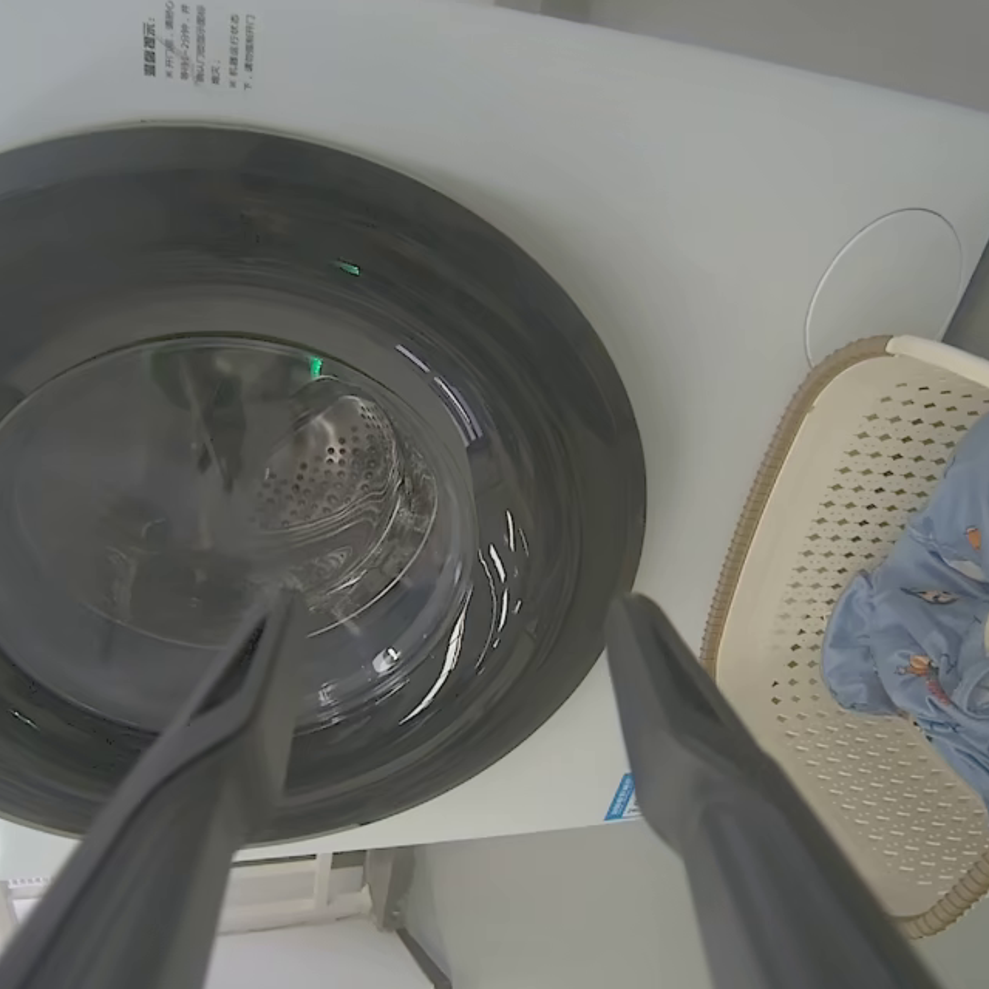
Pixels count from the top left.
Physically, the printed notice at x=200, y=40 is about 0.047 m in length.
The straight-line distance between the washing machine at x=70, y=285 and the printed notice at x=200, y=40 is 0.118 m.
